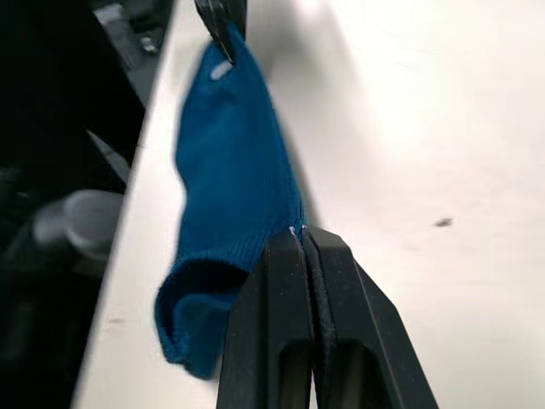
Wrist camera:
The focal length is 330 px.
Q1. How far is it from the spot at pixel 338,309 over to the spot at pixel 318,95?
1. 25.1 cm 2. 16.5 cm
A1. 2

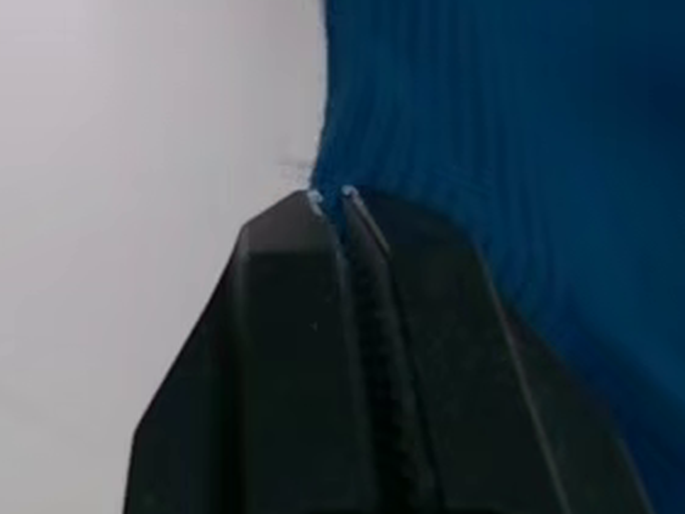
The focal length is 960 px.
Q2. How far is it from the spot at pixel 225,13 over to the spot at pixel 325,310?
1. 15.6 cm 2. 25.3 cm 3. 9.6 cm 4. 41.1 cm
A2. 3

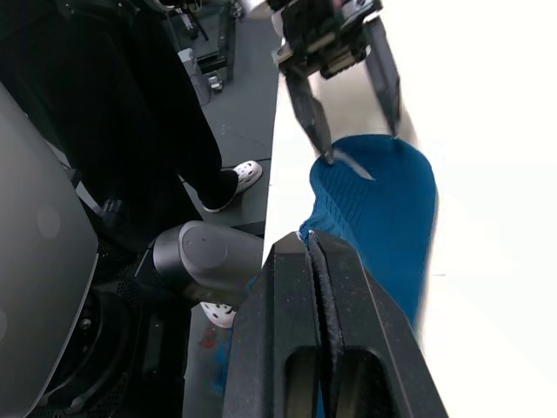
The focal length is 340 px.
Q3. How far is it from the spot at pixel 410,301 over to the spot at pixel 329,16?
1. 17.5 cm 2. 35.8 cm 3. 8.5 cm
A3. 1

